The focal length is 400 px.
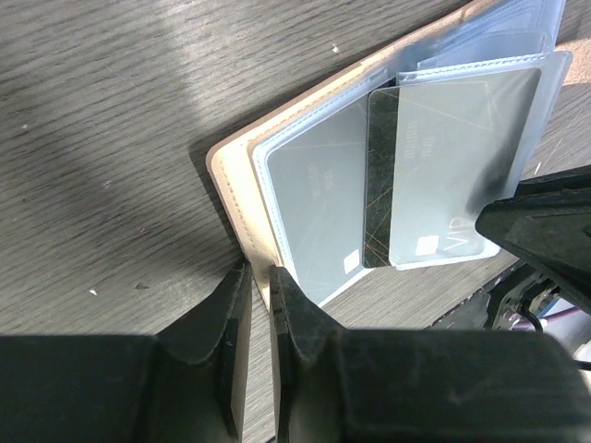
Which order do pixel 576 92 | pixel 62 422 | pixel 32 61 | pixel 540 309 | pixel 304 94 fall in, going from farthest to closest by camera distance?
pixel 540 309 > pixel 576 92 > pixel 304 94 > pixel 32 61 > pixel 62 422

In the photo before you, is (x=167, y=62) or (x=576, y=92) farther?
(x=576, y=92)

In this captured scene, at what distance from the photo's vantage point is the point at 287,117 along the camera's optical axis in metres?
0.12

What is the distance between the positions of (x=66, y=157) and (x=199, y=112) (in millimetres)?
36

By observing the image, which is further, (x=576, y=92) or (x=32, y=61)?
(x=576, y=92)

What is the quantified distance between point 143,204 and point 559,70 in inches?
5.35

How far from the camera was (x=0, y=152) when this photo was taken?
8.5cm

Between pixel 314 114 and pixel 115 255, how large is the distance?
7.4cm

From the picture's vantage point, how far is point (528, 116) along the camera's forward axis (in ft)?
0.47

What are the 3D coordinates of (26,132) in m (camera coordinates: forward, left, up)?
(0.086, 0.061, 0.020)

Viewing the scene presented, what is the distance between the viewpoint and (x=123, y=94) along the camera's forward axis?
9.4cm

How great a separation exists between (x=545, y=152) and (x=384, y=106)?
15.9cm

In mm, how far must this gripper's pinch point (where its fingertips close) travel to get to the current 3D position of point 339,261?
43

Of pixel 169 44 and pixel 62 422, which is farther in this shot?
pixel 169 44

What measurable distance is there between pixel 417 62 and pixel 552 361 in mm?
128

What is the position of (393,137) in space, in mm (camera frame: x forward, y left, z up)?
(145, -35, 30)

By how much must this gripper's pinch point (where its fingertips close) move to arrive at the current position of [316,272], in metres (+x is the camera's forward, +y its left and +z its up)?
(0.022, -0.023, -0.003)

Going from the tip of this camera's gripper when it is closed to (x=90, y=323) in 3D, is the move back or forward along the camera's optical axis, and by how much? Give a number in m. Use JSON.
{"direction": "back", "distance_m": 0.026}

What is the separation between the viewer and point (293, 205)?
14.1 centimetres

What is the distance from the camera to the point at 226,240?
0.452 ft

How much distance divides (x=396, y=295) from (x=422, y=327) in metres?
0.06

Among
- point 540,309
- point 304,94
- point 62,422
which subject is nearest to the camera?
point 62,422

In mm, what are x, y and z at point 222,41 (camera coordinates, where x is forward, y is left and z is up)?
(101, 19, 47)

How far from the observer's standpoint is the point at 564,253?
0.15 metres

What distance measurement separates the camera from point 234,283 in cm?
11.9

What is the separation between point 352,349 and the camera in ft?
0.11

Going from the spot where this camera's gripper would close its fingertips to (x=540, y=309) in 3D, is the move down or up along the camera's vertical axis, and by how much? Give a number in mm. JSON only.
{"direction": "down", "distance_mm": 59}
